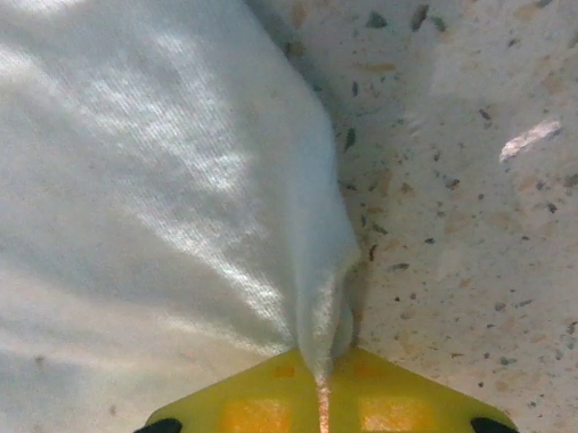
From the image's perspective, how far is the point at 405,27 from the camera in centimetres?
5.9

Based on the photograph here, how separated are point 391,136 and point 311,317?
0.037 m

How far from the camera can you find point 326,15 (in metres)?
0.060

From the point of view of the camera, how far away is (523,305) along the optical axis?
0.260ft

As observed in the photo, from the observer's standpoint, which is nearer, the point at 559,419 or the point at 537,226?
the point at 537,226

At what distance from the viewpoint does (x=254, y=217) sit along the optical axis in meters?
0.078

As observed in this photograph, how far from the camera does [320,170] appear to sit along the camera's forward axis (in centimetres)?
7.0

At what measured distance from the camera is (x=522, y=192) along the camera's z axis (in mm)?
69

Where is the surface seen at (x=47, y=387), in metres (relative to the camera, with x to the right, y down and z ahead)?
(-0.057, 0.041, 0.110)

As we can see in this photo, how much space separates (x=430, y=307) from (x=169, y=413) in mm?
48

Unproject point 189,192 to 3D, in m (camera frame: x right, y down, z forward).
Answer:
(-0.017, -0.004, 0.077)

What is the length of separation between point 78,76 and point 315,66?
0.037 meters

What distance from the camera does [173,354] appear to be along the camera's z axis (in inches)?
3.88

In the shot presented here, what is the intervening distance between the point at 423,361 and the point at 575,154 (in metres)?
0.048

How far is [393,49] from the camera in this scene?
61mm

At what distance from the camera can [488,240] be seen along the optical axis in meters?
0.074

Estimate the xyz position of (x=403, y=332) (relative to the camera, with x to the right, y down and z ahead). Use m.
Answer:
(0.022, 0.022, 0.086)

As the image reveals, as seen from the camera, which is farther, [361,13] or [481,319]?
[481,319]

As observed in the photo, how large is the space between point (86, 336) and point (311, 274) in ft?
0.177

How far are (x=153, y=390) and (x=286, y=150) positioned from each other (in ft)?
0.226

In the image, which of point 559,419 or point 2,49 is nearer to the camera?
point 2,49
